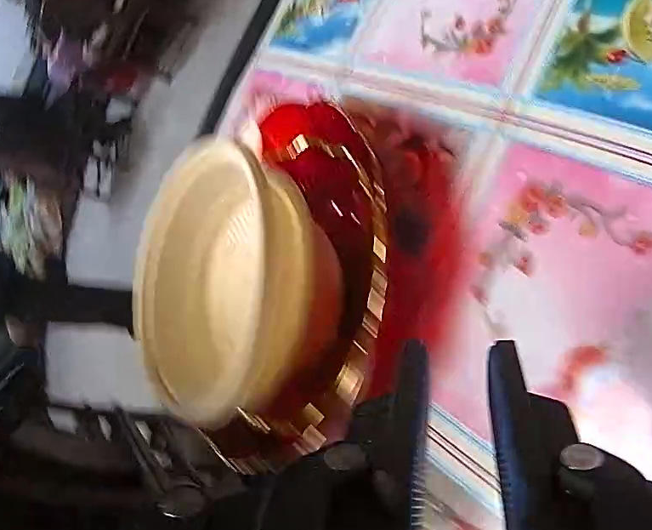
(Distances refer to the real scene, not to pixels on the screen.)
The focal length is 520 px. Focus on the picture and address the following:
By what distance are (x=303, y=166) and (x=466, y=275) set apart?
126 mm

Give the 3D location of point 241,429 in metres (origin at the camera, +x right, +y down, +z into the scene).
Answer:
(-0.053, 0.097, 0.299)

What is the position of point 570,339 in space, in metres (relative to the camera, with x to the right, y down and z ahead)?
(0.096, 0.032, 0.191)

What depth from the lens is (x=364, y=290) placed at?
0.837 ft

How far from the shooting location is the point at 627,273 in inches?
6.96

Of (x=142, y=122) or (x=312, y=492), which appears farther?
(x=142, y=122)

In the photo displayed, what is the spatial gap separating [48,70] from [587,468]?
13.170 ft

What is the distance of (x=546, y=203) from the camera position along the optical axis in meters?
0.21

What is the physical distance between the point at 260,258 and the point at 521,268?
11.1cm

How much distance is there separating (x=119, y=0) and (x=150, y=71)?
0.55m

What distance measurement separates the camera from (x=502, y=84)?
0.24 m

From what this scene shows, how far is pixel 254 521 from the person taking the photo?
2.94 inches

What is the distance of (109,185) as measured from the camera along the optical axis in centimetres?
364.6

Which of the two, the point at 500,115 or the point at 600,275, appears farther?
the point at 500,115

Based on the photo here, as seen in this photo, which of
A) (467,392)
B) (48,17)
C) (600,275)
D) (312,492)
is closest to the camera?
(312,492)

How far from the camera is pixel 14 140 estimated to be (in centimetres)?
301.8

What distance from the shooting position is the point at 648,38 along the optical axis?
0.18 meters

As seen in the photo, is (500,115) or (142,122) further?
(142,122)

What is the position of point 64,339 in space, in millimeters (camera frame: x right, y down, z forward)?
(-2184, 629, 3896)

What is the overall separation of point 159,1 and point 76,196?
199.9cm

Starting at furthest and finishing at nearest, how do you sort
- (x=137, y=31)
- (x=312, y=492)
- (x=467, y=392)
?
(x=137, y=31) → (x=467, y=392) → (x=312, y=492)

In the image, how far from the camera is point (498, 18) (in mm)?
250

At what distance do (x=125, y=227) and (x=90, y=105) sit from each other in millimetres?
1094
